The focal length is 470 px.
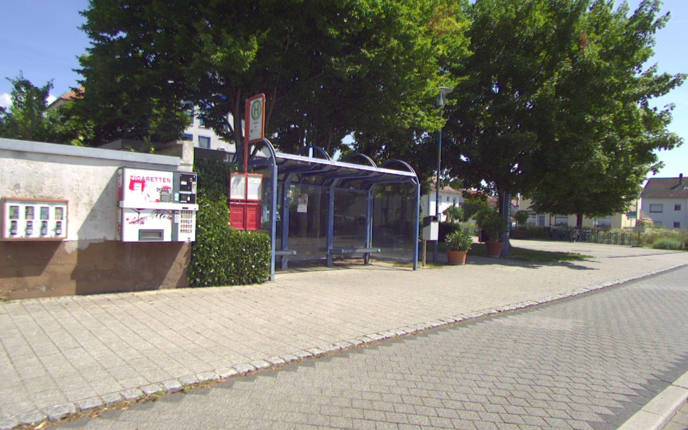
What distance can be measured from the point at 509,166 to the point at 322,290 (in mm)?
11153

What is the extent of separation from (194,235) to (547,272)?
29.4 feet

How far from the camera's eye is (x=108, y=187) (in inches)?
252

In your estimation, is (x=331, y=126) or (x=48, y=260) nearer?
(x=48, y=260)

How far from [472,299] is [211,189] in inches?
185

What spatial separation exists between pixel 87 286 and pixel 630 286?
10953 mm

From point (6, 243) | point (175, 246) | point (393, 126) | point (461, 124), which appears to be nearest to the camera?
point (6, 243)

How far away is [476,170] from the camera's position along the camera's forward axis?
17505 mm

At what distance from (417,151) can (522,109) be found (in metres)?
3.47

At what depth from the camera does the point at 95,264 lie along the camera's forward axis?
625 cm

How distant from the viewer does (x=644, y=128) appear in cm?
1777

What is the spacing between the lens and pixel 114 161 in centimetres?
645

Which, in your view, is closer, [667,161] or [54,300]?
[54,300]

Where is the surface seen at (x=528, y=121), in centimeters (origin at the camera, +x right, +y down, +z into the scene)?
(593, -290, 1598)

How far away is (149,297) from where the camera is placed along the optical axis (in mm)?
6261

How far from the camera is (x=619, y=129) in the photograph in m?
16.6

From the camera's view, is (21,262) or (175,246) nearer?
(21,262)

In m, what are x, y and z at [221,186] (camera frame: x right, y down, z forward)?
(-2.15, -0.47, 8.05)

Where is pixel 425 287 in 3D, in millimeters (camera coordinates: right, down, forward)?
(1474, 1292, 8788)

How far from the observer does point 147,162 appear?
267 inches

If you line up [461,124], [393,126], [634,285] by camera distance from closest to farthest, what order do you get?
[634,285]
[393,126]
[461,124]

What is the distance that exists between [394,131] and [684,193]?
272ft

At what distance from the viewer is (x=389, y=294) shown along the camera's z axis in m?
7.78
